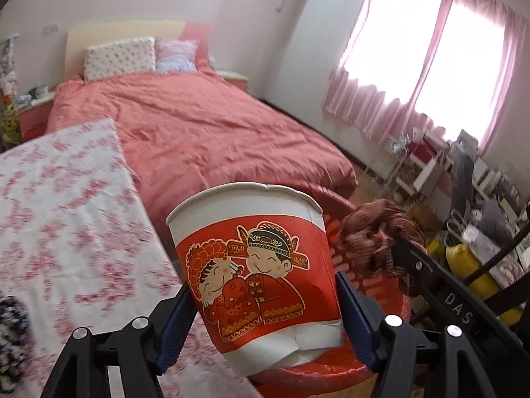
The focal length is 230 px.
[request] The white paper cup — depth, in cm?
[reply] The white paper cup has a depth from the camera of 8.9 cm.
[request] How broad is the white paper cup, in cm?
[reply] In reality, the white paper cup is 6.6 cm wide.
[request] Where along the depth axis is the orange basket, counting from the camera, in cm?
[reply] The z-distance from the camera to the orange basket is 15.1 cm.
